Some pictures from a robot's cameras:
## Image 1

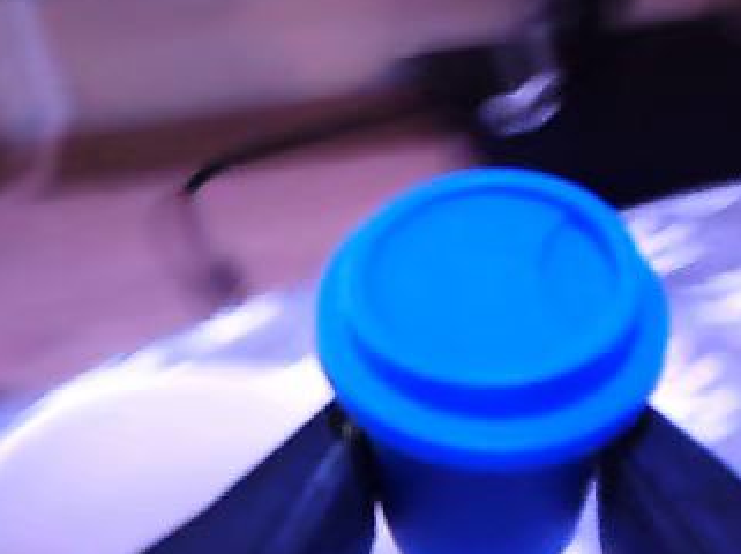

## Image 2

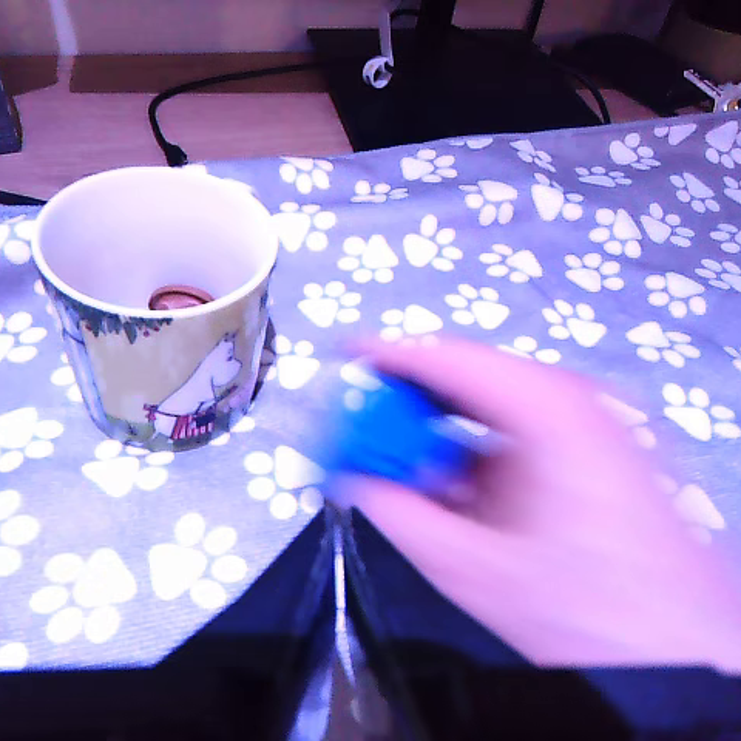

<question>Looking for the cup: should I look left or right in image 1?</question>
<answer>right</answer>
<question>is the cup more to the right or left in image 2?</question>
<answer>left</answer>
